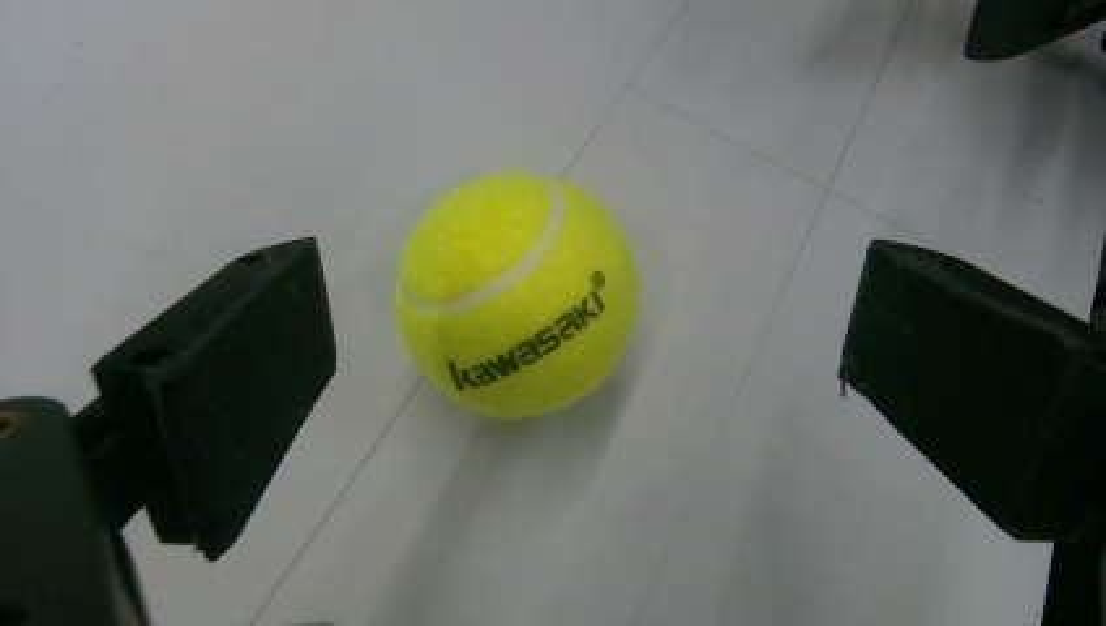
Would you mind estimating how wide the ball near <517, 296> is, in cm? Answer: 6.1 cm
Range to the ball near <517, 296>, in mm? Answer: 129 mm
